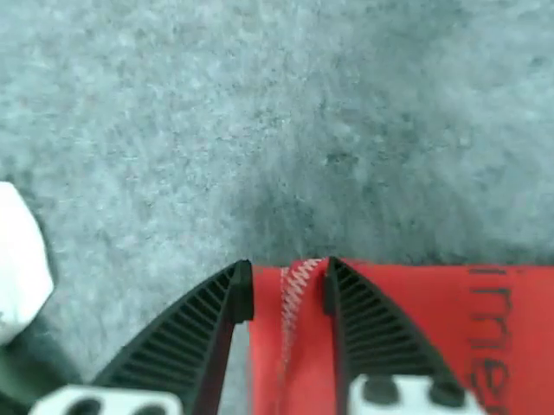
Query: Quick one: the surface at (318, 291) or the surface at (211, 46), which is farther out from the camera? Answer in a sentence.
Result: In this photo, of the surface at (211, 46) and the surface at (318, 291), the more distant one is the surface at (211, 46).
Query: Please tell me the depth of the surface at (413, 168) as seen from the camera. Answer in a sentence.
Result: The surface at (413, 168) lies at roughly 14.4 centimetres from the camera.
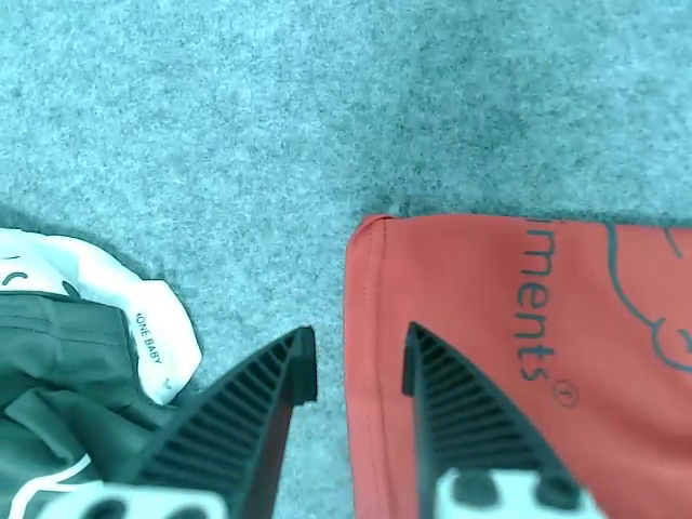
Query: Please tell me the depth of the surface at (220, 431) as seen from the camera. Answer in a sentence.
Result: The surface at (220, 431) lies at roughly 9.1 centimetres from the camera.
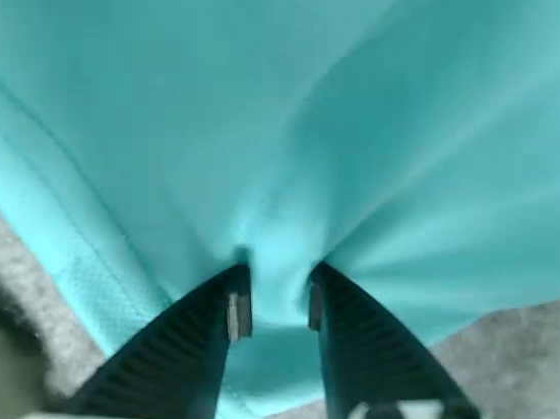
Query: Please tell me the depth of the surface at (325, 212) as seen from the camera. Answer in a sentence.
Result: The surface at (325, 212) lies at roughly 11.6 centimetres from the camera.
